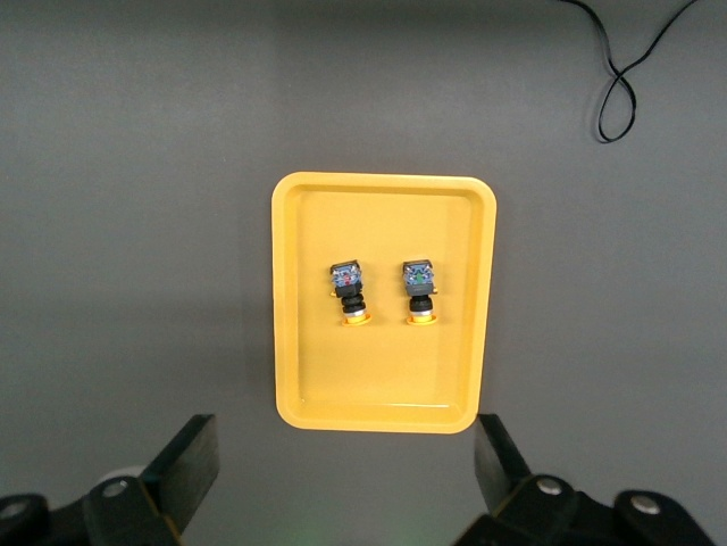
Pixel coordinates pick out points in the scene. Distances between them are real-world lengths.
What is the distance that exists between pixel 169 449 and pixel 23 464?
0.718 metres

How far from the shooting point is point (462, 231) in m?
0.546

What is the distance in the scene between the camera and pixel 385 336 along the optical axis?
57.8cm

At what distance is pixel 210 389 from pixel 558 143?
1.804 feet

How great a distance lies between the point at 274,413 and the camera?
2.002 ft

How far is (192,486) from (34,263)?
0.590 meters

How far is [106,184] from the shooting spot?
1.792ft

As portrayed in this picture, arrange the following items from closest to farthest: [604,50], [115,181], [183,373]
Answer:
[604,50] < [115,181] < [183,373]

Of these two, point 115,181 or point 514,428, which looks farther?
point 514,428

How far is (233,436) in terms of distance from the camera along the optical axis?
62.0cm

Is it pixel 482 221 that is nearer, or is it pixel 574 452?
pixel 482 221

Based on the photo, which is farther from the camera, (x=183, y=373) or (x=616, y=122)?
(x=183, y=373)

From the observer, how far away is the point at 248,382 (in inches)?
23.64

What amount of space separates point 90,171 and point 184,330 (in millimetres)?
231

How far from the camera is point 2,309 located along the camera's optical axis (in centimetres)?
58.6

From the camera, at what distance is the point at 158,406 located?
24.12 inches

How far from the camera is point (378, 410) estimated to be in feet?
1.958

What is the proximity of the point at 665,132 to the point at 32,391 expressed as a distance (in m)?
0.893

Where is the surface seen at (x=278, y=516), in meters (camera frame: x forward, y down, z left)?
(0.648, 0.359, 0.130)

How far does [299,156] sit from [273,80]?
91 mm

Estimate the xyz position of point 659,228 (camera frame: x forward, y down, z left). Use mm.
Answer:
(539, -58, -362)

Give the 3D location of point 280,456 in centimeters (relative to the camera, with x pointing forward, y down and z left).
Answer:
(62.5, 26.0, 12.4)

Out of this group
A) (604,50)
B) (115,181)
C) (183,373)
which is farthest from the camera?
(183,373)
